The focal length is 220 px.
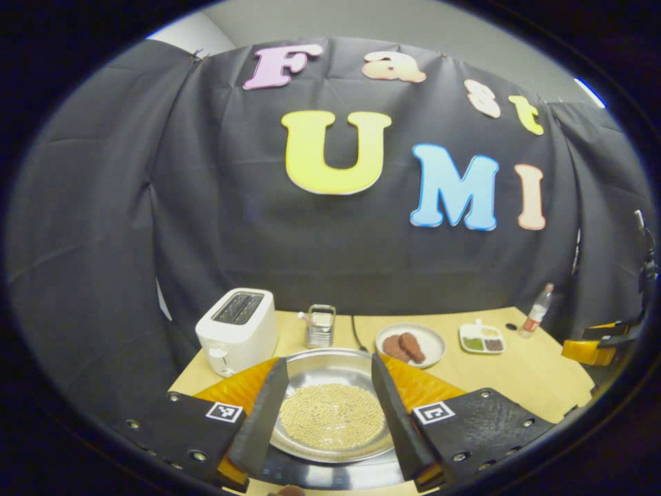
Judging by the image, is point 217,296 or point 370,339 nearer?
point 370,339

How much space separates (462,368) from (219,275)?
88.0 cm

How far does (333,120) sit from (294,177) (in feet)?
0.81

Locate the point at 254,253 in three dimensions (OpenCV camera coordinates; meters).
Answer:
(-0.262, 0.019, 0.724)

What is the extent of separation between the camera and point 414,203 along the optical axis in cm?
66.6

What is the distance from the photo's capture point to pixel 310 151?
0.62m

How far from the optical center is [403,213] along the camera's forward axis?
67.8 cm

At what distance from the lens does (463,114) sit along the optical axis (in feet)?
1.82

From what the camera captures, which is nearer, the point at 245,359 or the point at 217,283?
the point at 245,359

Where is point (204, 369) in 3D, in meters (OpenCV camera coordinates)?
(-0.302, 0.326, 0.383)

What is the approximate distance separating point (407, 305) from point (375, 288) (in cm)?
16.1

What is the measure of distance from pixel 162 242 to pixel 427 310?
113.0 cm

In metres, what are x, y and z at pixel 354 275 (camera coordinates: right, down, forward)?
(0.082, 0.106, 0.745)

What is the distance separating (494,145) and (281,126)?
2.586ft

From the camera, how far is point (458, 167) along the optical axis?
2.036 ft

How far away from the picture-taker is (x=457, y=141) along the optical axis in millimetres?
590

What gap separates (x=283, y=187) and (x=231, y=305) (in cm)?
42.6

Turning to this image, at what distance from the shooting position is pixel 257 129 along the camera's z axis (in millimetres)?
595

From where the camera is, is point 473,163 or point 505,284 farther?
point 505,284

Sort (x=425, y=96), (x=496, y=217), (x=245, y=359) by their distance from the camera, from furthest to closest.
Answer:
(x=496, y=217), (x=425, y=96), (x=245, y=359)

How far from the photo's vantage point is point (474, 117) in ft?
1.81

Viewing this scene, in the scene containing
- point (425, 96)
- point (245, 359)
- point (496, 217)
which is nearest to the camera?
point (245, 359)

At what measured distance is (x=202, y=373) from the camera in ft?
1.20
